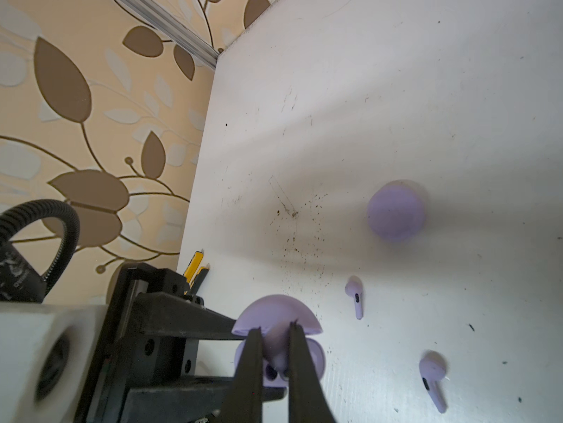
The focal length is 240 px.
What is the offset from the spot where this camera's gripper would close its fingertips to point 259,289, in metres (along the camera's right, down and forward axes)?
(-0.028, 0.057, 0.248)

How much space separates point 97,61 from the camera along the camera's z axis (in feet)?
1.655

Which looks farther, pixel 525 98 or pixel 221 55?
pixel 221 55

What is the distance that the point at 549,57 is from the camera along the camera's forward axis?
0.183m

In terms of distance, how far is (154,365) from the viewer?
0.139 m

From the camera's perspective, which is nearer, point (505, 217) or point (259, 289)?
point (505, 217)

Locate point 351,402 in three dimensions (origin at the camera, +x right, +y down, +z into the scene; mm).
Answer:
(65, 167, 229)

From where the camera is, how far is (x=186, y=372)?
6.61 inches

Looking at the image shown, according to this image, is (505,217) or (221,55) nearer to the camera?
(505,217)

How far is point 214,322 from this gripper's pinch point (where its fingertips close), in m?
0.055

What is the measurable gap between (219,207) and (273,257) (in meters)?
0.187

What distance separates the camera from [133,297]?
0.484ft

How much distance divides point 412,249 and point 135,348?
0.728 ft

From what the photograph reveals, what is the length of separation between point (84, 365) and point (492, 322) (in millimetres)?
242

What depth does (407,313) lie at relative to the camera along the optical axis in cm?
21.2

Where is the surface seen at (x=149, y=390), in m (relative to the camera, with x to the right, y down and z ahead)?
(-0.066, 0.083, 0.118)

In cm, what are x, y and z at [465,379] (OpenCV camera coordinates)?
(13.3, 11.4, 17.9)

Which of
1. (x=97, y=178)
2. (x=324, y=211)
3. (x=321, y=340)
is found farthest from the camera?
(x=97, y=178)

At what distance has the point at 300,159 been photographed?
34.1 cm

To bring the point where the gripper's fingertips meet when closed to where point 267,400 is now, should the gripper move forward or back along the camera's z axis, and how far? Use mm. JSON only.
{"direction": "forward", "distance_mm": 31}

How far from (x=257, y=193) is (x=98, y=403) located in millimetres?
305

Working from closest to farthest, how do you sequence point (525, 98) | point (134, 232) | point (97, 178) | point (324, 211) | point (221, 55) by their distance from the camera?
point (525, 98)
point (324, 211)
point (97, 178)
point (134, 232)
point (221, 55)

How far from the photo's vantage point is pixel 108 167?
51.6 cm

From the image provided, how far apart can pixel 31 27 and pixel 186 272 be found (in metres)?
0.530

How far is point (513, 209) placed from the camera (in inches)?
7.11

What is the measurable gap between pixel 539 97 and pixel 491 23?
0.084 meters

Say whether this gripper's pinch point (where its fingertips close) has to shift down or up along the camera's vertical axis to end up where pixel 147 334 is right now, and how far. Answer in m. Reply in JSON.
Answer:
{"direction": "down", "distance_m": 0.018}
